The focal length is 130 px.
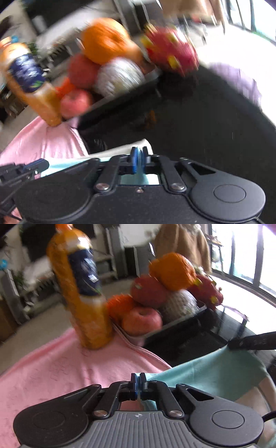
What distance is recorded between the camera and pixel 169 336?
28.6cm

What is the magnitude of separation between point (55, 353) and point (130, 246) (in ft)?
6.87

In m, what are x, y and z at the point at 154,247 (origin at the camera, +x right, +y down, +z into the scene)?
(0.178, -1.147, 1.166)

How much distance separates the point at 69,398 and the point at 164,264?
30.2cm

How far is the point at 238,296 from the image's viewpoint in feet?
4.30

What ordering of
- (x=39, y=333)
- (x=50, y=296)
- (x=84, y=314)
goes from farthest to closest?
(x=50, y=296), (x=39, y=333), (x=84, y=314)

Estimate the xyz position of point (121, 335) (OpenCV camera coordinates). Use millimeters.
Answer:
(-38, -23, 280)

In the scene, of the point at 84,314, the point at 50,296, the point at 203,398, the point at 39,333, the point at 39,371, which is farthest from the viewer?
the point at 50,296

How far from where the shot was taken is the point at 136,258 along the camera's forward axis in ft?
5.40

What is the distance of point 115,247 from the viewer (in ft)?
5.12

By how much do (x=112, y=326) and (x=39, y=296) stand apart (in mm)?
2009

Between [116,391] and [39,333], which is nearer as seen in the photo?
[116,391]

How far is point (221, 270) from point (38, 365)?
281.6cm

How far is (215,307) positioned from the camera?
343 mm

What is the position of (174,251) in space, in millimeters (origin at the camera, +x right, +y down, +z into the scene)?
(373, -981, 1029)

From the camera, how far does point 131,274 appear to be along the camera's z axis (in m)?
1.94

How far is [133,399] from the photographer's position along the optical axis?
0.10 meters

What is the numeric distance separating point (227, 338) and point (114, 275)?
2.08 meters

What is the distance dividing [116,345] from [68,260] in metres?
0.20

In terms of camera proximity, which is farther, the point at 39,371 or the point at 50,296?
the point at 50,296

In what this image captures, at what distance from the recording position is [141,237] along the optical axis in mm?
1718

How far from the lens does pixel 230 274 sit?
1736 mm
